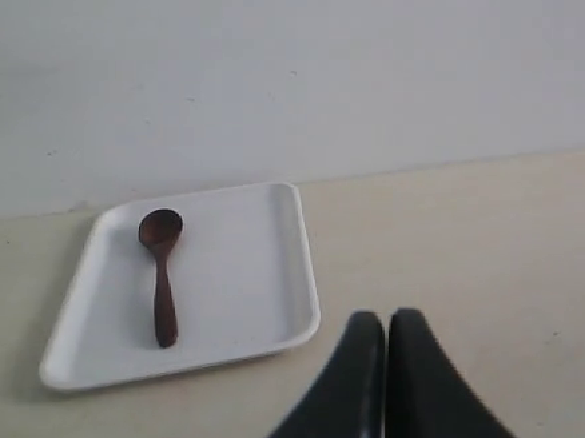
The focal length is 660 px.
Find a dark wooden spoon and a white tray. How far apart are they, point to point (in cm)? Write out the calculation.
Dark wooden spoon: pixel (159, 230), depth ≈ 61.2 cm
White tray: pixel (239, 269), depth ≈ 57.2 cm
Difference across the image ≈ 8.8 cm
Depth difference = 61.2 − 57.2 = 4.0 cm
Total distance = √(difference across the image² + depth difference²) = √(8.8² + 4.0²) = 9.7 cm
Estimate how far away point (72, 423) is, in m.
0.43
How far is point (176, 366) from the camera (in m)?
0.46
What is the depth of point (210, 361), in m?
0.46
